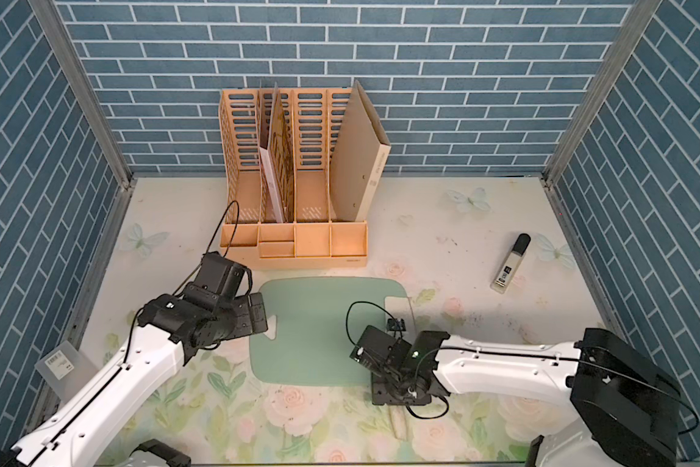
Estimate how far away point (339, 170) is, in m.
1.127
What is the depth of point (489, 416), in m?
0.840
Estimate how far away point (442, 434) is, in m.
0.821
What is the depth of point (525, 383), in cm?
50.9
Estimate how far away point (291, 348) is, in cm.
92.0
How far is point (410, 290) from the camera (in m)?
1.009
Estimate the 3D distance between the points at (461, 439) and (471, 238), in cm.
47.3
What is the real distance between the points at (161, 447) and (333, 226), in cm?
53.6
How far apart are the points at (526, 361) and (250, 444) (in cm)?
52.5
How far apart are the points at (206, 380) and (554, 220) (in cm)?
92.4
